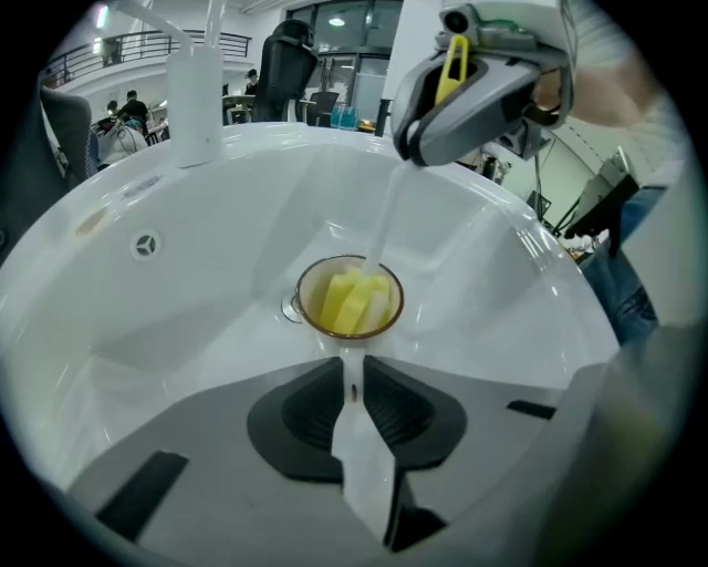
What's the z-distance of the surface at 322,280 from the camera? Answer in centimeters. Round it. The surface at 322,280 sits about 14 centimeters away.
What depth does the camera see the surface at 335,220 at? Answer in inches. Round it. It's 12 inches away.
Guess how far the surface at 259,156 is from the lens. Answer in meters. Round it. Depth: 0.15 meters.
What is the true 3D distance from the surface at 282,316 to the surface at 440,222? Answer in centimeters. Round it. roughly 26 centimeters
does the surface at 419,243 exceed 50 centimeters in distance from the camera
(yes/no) no
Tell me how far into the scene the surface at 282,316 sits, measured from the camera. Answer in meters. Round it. 0.20 meters or so.
